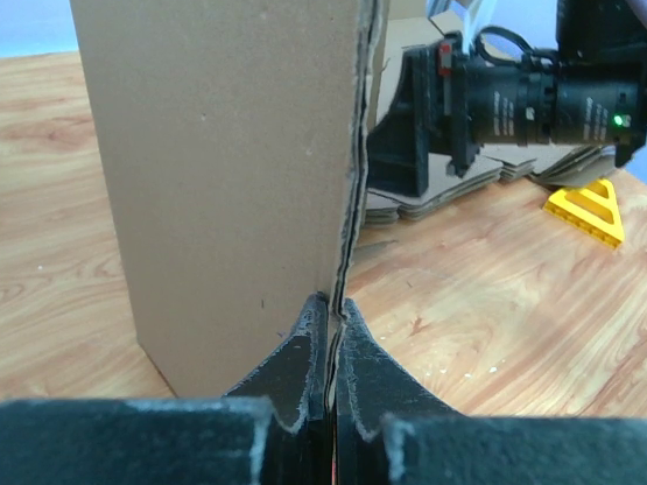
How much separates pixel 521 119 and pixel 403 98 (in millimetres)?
82

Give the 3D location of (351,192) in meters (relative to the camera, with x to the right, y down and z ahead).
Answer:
(0.007, -0.011, 0.117)

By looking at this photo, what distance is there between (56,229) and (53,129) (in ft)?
0.449

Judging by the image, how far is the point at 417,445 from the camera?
33 mm

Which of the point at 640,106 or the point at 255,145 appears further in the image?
the point at 640,106

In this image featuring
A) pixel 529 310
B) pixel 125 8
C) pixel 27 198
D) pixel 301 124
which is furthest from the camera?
pixel 529 310

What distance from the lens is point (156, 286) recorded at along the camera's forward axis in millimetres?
258

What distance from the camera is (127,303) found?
37.7cm

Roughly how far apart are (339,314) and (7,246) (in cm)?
35.9

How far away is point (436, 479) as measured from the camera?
31mm

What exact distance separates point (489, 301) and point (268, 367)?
412 mm

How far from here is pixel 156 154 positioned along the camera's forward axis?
19.3cm

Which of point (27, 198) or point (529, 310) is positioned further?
point (529, 310)

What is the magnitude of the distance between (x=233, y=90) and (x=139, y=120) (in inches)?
2.92

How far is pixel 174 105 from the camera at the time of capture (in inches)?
6.55

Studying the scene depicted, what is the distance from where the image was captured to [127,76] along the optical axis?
0.611ft

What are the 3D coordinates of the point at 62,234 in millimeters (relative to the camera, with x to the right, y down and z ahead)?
(-209, -6, 408)

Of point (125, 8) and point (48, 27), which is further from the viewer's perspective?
point (48, 27)

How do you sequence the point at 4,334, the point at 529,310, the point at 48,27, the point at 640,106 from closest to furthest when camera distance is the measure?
the point at 640,106, the point at 4,334, the point at 529,310, the point at 48,27

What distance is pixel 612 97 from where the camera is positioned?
1.031 ft

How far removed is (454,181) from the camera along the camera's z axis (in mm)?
553

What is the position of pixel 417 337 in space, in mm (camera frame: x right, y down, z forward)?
(79, 80, 420)

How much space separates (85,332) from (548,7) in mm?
824
